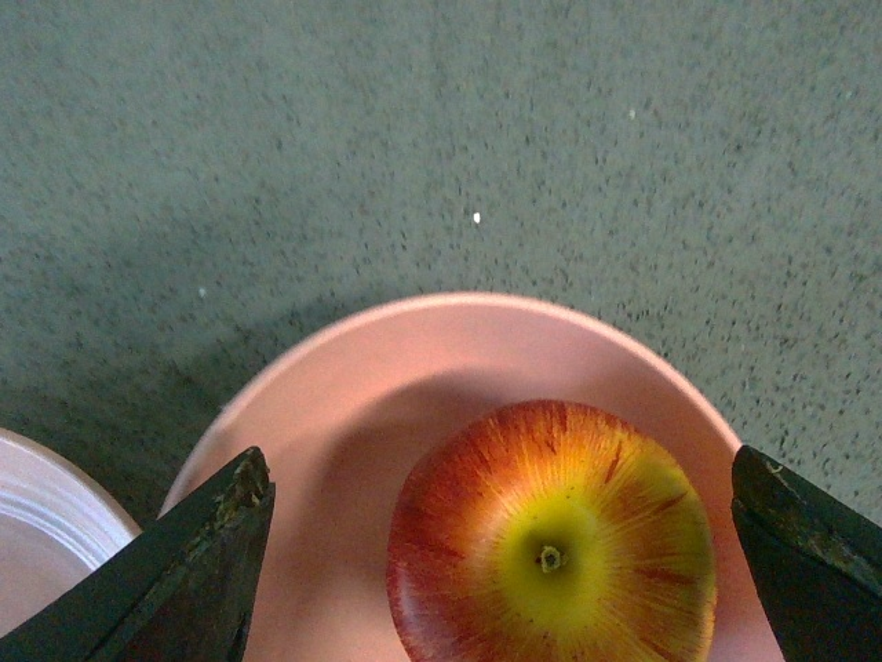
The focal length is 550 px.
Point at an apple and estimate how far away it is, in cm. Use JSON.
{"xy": [549, 537], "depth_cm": 10.0}
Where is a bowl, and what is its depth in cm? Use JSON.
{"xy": [353, 403], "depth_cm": 14.4}
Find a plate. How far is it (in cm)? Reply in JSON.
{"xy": [62, 524], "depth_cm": 14.7}
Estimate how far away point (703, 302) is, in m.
0.199
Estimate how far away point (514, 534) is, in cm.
10.0
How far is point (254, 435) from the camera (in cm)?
12.2
